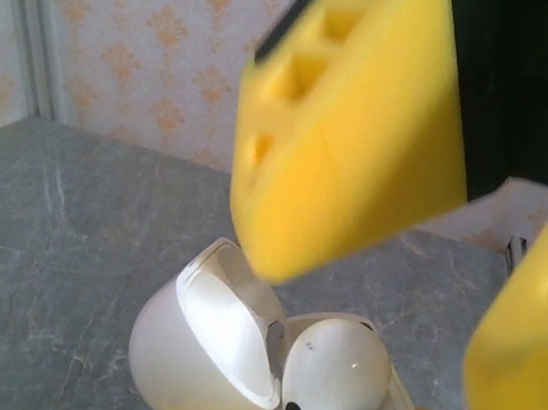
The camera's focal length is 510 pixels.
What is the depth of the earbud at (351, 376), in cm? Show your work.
Real size: about 1.5 cm
Opposite edges: (283, 376), (391, 376)
Size in pixels = 391 - 283 = 108 px
Distance = focal length * real size / size in pixels = 510 * 1.5 / 108 = 7.1 cm
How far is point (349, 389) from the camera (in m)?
0.067
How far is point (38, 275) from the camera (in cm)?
47.6
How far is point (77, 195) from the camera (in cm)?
59.5
